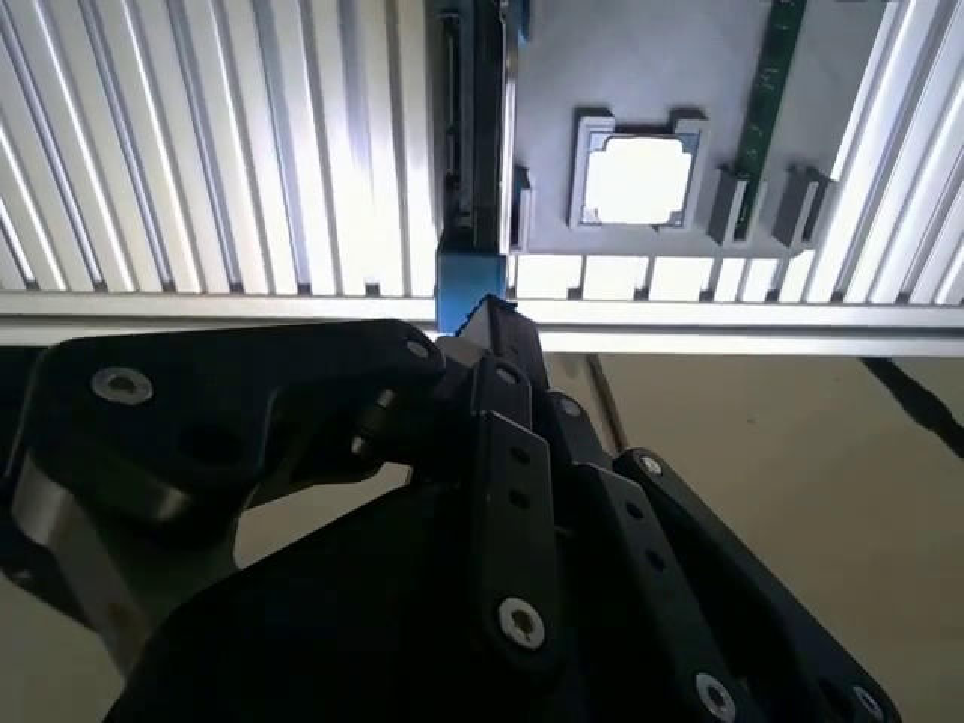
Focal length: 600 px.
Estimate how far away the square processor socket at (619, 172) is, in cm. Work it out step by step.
Real size ≈ 6.4 cm
Edge pixels: (575, 172), (700, 174)
Size in pixels = √((700 - 575)² + (174 - 172)²) = 125 px
Distance = focal length · real size / size in pixels = 600 · 6.4 / 125 = 30.7 cm
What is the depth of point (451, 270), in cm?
17.2
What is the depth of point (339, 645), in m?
0.062
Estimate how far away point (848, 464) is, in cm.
142.3
